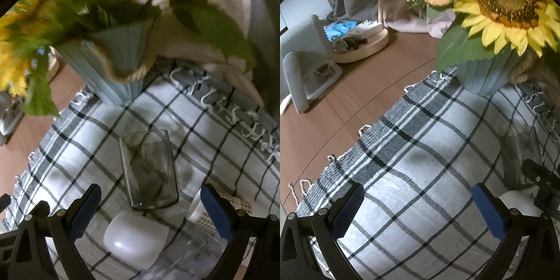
> How far into the scene is the checked cloth at (191, 129), counting from the camera? I need it in mm.
217 millimetres.
> Can you tell how much farther the camera is from the spot at pixel (76, 156) than from the spot at pixel (117, 39)? I need it in mm.
111 millimetres.
> Distance of the spot at pixel (81, 91) from the lens? I need it in mm.
267 millimetres.
> Find the distance between the spot at pixel (164, 218) and the camera. I need it in mm.
169 millimetres.
> Which is farther out, the spot at pixel (138, 45) or the spot at pixel (230, 79)?
The spot at pixel (230, 79).
